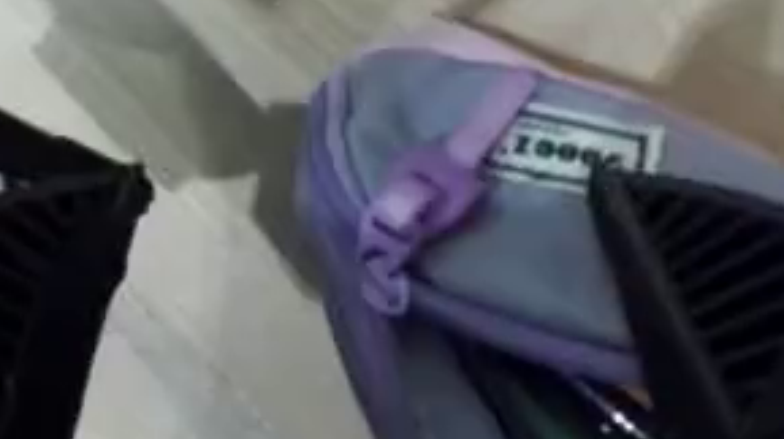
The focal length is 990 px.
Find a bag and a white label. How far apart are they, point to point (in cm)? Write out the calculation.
Bag: at (462, 136), depth ≈ 21.5 cm
White label: at (557, 142), depth ≈ 22.5 cm
Gap in the image plane ≈ 2.3 cm
Depth gap = 22.5 − 21.5 = 1.0 cm
Total distance = √(gap in the image plane² + depth gap²) = √(2.3² + 1.0²) = 2.5 cm
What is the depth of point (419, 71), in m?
0.24
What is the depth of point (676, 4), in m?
0.25
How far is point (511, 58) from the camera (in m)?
0.25
